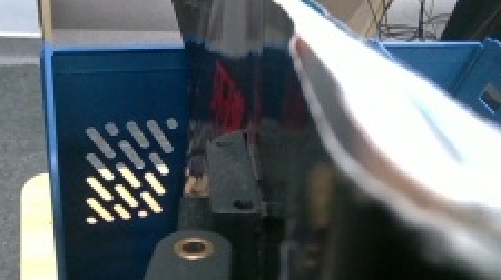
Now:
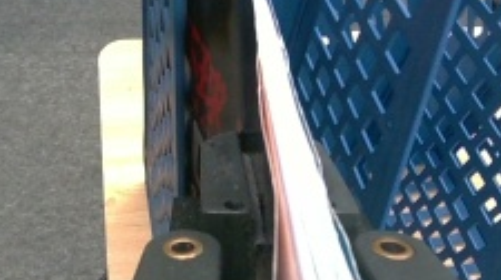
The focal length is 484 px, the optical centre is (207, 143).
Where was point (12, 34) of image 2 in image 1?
out of view
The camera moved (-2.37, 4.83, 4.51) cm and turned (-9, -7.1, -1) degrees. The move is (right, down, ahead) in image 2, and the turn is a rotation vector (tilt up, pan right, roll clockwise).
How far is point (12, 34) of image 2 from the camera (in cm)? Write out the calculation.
In image 1: out of view, so can't triangulate
Depth ≈ 131.8 cm
